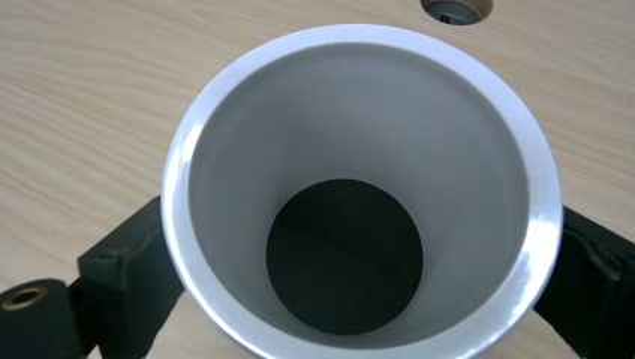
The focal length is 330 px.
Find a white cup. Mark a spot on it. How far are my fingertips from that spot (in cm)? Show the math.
Where the fingertips would meet: pixel (342, 198), depth ≈ 11.2 cm
White cup: pixel (360, 102), depth ≈ 9.2 cm
Ahead = object depth - fingertip depth = 9.2 - 11.2 = -2.0 cm
Right of the fingertips ≈ 0.3 cm
Down from the fingertips ≈ -2.8 cm
Total distance = √(ahead² + right² + down²) = √((-2.0)² + 0.3² + (-2.8)²) = 3.5 cm
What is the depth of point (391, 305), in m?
0.114
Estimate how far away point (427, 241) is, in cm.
11.3
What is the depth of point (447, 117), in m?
0.082
